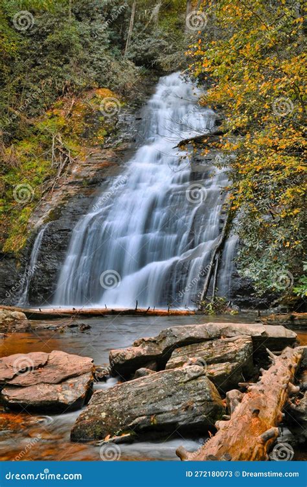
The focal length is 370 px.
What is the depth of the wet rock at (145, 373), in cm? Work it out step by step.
Edge pixels: (133, 377), (156, 371)
Physical size ≈ 31.5 cm
Apparent size = √((156 − 133)² + (377 − 371)²) = 24 px
Distance from the camera = focal length × physical size ÷ apparent size = 370 × 31.5 ÷ 24 = 485.6 cm
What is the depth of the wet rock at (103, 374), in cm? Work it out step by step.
Edge pixels: (102, 365), (102, 381)
Physical size ≈ 24.3 cm
Apparent size = 381 − 365 = 16 px
Distance from the camera = focal length × physical size ÷ apparent size = 370 × 24.3 ÷ 16 = 561.9 cm
